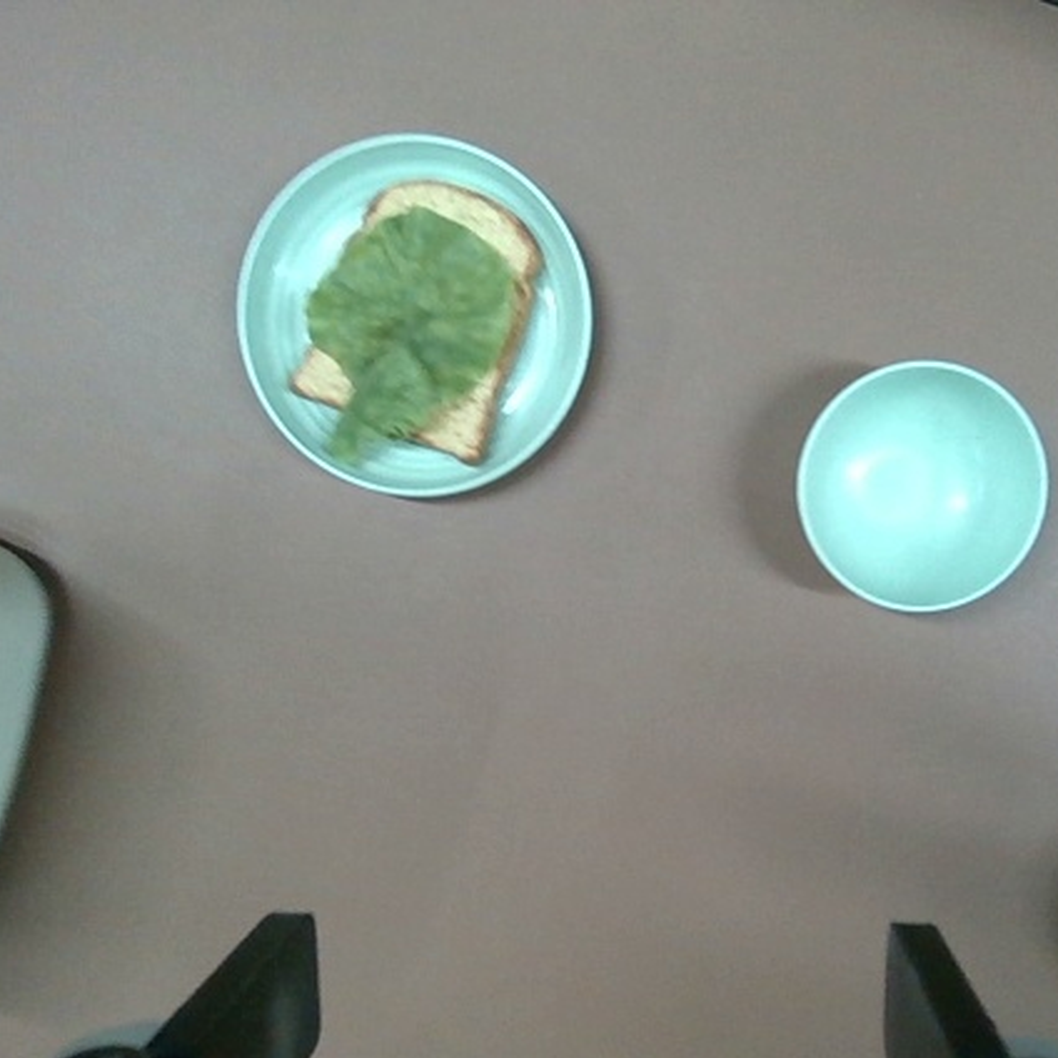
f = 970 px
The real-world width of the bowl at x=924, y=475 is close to 13.6 cm.
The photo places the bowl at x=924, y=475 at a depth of 56.6 cm.
